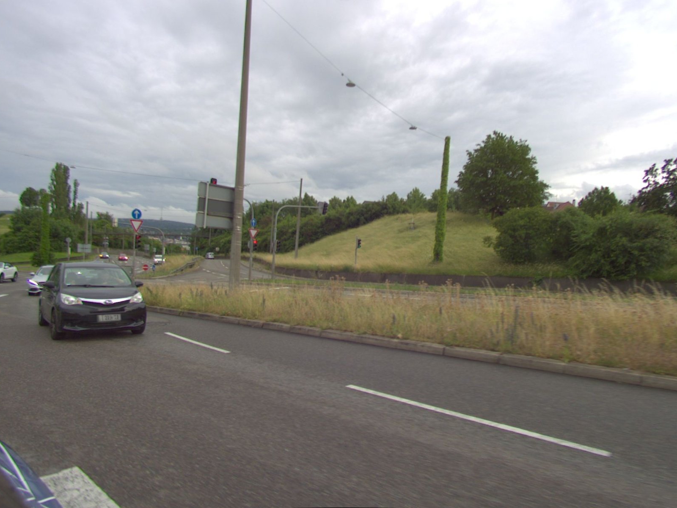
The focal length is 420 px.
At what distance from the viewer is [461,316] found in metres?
9.13

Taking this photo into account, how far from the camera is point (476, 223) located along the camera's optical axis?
149 ft

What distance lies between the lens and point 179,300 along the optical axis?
13768 millimetres

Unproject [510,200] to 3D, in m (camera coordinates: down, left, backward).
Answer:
(-5.33, -17.89, -43.36)

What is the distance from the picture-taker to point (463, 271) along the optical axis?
104 ft

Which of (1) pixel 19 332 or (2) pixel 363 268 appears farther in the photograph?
(2) pixel 363 268

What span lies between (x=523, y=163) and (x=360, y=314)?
134 ft

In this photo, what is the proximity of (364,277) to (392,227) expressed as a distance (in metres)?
18.5

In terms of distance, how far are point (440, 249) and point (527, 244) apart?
683cm

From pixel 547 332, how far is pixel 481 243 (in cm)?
3158

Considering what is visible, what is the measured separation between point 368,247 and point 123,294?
130 ft

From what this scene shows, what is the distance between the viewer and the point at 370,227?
61.1m

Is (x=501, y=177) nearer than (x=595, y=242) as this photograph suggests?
No

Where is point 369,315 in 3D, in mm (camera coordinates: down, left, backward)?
(1431, -748, -10057)

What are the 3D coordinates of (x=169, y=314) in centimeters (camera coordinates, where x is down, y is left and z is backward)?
(189, 546, -1379)

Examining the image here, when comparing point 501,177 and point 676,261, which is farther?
point 501,177

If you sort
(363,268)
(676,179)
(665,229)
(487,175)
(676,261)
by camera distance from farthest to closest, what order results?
(676,179) → (487,175) → (363,268) → (676,261) → (665,229)

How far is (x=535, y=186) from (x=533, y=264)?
18362 mm

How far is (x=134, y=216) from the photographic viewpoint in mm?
24438

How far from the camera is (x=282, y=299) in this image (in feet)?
44.4

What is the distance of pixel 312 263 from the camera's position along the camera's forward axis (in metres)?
49.6

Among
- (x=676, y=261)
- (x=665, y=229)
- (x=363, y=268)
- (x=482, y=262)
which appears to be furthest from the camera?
(x=363, y=268)

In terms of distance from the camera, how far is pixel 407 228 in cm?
5092
